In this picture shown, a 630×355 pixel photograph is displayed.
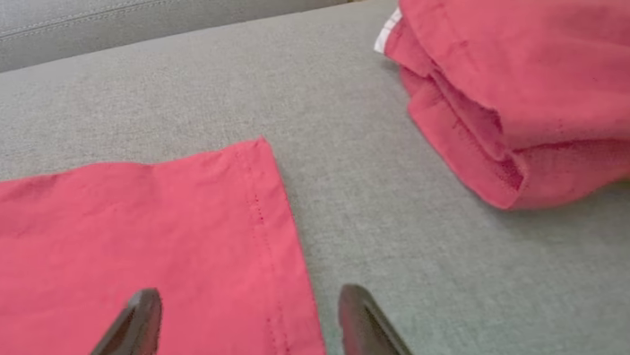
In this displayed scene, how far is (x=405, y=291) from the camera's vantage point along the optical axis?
0.16 m

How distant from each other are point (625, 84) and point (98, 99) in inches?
10.33

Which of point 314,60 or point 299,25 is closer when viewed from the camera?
point 314,60

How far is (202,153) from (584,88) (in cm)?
16.1

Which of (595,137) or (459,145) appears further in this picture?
(459,145)

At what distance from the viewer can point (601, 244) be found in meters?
0.18

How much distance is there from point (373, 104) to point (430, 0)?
0.06 metres

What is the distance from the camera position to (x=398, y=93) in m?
0.26

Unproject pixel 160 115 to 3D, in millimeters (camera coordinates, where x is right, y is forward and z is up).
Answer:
(-86, 247, 35)

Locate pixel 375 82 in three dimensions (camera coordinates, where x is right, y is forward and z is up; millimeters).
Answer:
(33, 270, 51)

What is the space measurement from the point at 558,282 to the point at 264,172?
124 mm

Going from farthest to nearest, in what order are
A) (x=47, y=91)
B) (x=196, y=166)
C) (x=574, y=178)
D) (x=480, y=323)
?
(x=47, y=91) > (x=196, y=166) > (x=574, y=178) > (x=480, y=323)

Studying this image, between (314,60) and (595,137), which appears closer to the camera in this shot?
(595,137)

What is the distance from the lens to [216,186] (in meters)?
0.20

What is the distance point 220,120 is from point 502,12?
0.14m

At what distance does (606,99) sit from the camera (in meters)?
0.18

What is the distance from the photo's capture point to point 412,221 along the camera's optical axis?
0.618ft

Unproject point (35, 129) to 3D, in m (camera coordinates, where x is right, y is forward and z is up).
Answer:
(-0.160, 0.241, 0.030)

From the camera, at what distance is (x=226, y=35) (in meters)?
0.34

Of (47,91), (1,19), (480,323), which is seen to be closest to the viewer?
(480,323)

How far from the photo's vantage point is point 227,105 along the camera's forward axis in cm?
25.4

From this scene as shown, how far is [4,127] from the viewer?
24.4 centimetres

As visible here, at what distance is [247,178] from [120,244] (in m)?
0.06
